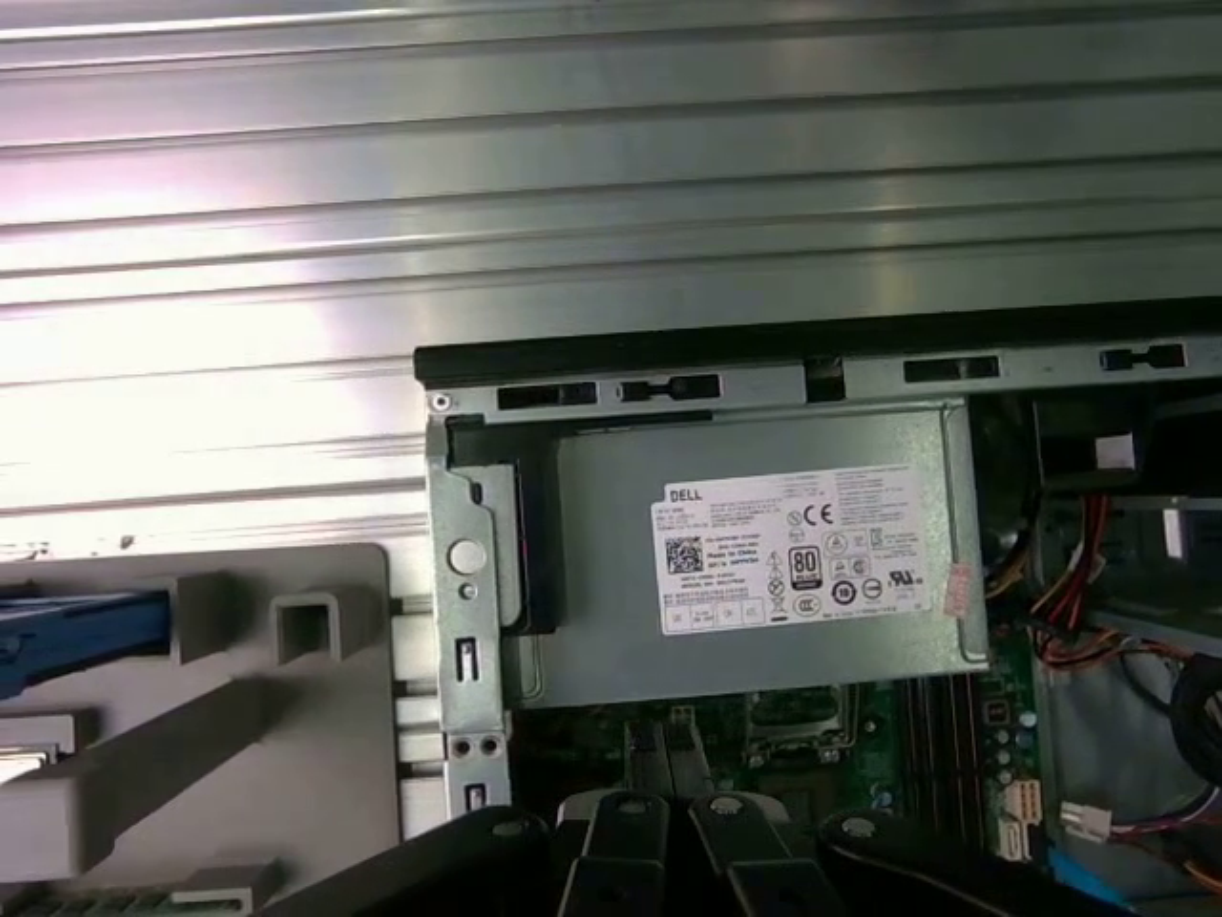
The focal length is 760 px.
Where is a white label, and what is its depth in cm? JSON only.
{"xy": [812, 545], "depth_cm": 21.5}
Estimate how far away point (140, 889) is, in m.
0.350
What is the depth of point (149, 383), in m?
0.372
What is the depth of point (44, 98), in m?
0.376
